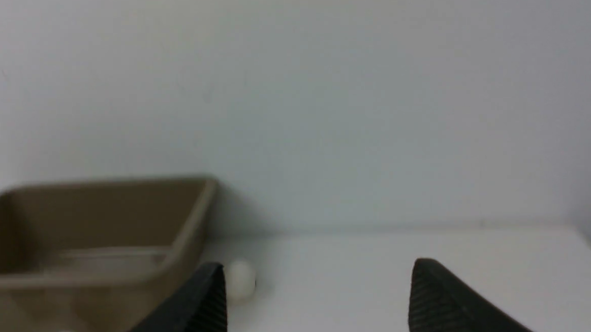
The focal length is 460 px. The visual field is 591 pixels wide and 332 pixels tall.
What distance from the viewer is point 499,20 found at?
52.3cm

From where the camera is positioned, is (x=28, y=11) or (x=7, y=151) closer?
(x=28, y=11)

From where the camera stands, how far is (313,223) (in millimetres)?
639

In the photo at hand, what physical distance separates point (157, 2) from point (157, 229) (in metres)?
0.29

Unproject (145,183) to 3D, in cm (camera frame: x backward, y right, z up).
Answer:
(-61.3, -19.9, -2.3)

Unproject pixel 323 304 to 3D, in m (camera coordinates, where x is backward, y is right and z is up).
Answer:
(-0.508, 0.032, -0.154)

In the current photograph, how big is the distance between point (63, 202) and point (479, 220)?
561mm

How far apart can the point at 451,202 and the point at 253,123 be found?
0.28 meters

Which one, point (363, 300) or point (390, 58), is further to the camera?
point (390, 58)

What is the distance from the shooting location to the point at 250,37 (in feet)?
1.82

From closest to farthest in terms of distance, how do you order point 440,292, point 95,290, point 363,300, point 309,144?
point 440,292, point 95,290, point 363,300, point 309,144

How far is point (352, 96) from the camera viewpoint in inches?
22.48

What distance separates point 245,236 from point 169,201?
4.59 inches

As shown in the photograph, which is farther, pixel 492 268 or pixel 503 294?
pixel 492 268

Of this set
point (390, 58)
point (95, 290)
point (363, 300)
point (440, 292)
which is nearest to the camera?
point (440, 292)

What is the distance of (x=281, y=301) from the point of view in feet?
1.70

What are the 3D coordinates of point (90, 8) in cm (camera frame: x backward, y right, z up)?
(-55.6, -24.2, 18.7)

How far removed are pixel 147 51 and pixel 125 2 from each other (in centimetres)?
5.8

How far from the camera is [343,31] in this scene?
0.54 m

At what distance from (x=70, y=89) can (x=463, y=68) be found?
0.49 m

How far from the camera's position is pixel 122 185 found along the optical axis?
61.6cm

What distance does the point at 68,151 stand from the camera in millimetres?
628

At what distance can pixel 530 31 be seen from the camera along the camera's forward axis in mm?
526
